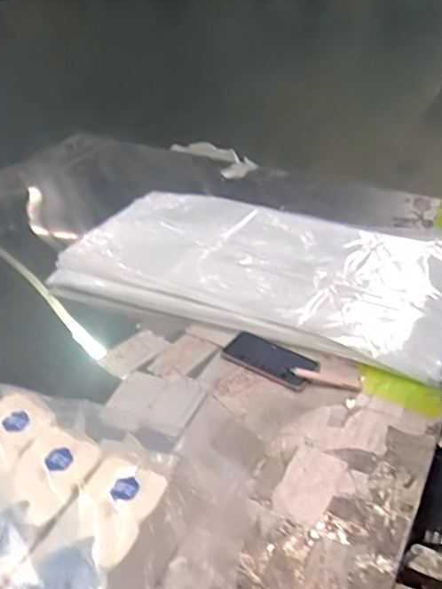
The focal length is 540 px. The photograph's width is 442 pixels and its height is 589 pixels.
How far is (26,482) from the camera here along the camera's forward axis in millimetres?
583

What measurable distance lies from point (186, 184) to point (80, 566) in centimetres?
129.3

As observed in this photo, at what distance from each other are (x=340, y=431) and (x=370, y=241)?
21.98 inches

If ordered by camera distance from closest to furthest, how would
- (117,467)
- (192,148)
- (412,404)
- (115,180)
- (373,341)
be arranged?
(117,467)
(412,404)
(373,341)
(115,180)
(192,148)

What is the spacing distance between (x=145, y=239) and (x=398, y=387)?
677 millimetres

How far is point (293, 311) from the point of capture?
1.030 m

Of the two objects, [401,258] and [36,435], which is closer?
[36,435]

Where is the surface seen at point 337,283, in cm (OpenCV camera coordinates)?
(23.7, -2.0, 111.6)

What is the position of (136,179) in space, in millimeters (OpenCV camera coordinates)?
(-261, -346, 1706)

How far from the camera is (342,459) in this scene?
0.770 m

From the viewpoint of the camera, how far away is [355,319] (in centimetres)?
101.7

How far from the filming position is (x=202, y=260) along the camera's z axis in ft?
3.915

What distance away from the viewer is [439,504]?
0.705 m

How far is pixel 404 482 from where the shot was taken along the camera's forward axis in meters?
0.741

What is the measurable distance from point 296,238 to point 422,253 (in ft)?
0.904

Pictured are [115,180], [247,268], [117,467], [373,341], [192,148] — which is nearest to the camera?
[117,467]

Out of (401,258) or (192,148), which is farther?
(192,148)

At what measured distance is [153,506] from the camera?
1.849ft

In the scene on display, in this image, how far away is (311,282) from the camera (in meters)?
1.115

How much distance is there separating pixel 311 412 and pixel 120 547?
41.5 cm

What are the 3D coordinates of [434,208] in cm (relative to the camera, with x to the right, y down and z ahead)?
(54.1, -21.2, 142.3)

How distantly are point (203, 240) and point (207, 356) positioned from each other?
0.398 metres

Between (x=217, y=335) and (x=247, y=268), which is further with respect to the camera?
(x=247, y=268)
